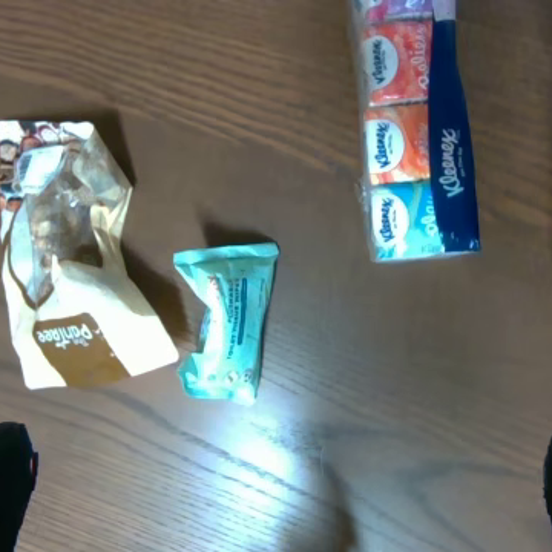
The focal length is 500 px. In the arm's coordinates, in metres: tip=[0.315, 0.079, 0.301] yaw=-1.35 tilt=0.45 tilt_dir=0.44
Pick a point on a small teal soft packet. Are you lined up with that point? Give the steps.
Small teal soft packet: pixel (229, 273)
Spot straight below the gripper: (305, 312)
Offset right in the picture: about -0.056 m
Offset up in the picture: about 0.031 m
Picture right, in the arm's axes = (cos(yaw), sin(yaw)) = (cos(-1.35), sin(-1.35)) = (0.219, -0.976)
Picture up, in the arm's axes = (-sin(yaw), cos(yaw)) = (0.976, 0.219)
Move = offset right * picture right + offset up * picture up = -0.056 * (0.219, -0.976) + 0.031 * (0.976, 0.219) = (0.018, 0.061) m
Target = tip + move = (0.315, 0.079) + (0.018, 0.061) = (0.333, 0.140) m
Distance to move = sqrt(0.018^2 + 0.061^2) = 0.064 m
Lined up (within 0.02 m)? 0.064 >= 0.02, so no
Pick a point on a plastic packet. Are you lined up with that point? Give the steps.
Plastic packet: pixel (416, 151)
Spot straight below the gripper: (305, 312)
Offset right in the picture: about 0.076 m
Offset up in the picture: about 0.117 m
Picture right, in the arm's axes = (cos(yaw), sin(yaw)) = (cos(-1.35), sin(-1.35)) = (0.219, -0.976)
Picture up, in the arm's axes = (-sin(yaw), cos(yaw)) = (0.976, 0.219)
Move = offset right * picture right + offset up * picture up = 0.076 * (0.219, -0.976) + 0.117 * (0.976, 0.219) = (0.131, -0.049) m
Target = tip + move = (0.315, 0.079) + (0.131, -0.049) = (0.446, 0.030) m
Distance to move = sqrt(0.131^2 + (-0.049)^2) = 0.140 m
Lined up (within 0.02 m)? 0.140 >= 0.02, so no
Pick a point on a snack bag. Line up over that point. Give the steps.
Snack bag: pixel (86, 327)
Spot straight below the gripper: (305, 312)
Offset right in the picture: about -0.165 m
Offset up in the picture: about -0.011 m
Picture right, in the arm's axes = (cos(yaw), sin(yaw)) = (cos(-1.35), sin(-1.35)) = (0.219, -0.976)
Picture up, in the arm's axes = (-sin(yaw), cos(yaw)) = (0.976, 0.219)
Move = offset right * picture right + offset up * picture up = -0.165 * (0.219, -0.976) + (-0.011) * (0.976, 0.219) = (-0.047, 0.159) m
Target = tip + move = (0.315, 0.079) + (-0.047, 0.159) = (0.268, 0.238) m
Distance to move = sqrt((-0.047)^2 + 0.159^2) = 0.166 m
Lined up already (within 0.02 m)? 0.166 >= 0.02, so no
